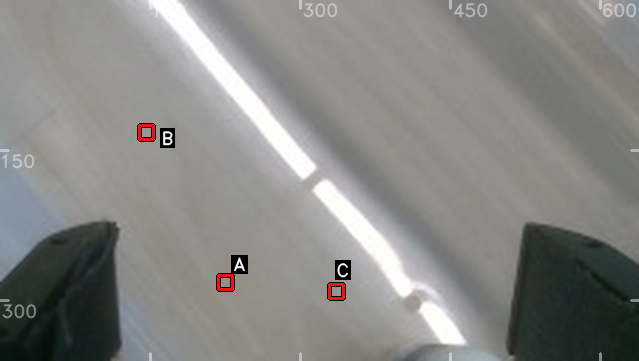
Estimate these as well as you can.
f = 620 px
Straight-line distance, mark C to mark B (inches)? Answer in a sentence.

It's about 3.7 inches.

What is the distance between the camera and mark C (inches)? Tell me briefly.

Estimated at 9.0 inches.

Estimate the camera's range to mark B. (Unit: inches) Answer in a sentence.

That's 9.1 inches.

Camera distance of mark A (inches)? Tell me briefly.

Close to 8.8 inches.

